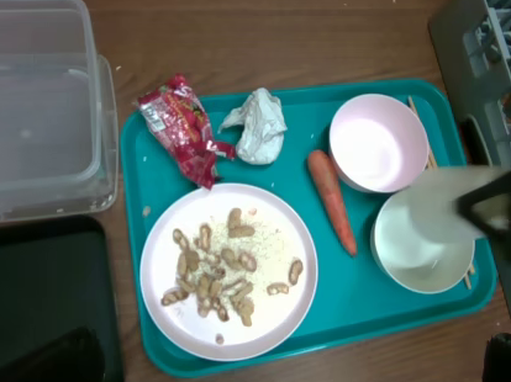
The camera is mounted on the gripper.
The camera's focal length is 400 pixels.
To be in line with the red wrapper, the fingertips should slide 5.5 inches left.
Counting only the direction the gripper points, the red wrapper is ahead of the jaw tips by 14.6 inches.
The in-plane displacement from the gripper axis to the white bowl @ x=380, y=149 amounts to 4.1 inches right and 3.2 inches down.
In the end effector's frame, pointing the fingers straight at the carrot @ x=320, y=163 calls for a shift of 1.1 inches right and 3.4 inches down.
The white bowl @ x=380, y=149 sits 16.8 inches from the gripper's fingertips.
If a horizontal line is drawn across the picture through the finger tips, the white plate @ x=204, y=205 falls above it.
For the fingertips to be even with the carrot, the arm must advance 14.4 inches.
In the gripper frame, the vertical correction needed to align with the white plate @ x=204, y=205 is 4.8 inches down.
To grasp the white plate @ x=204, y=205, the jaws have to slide left.
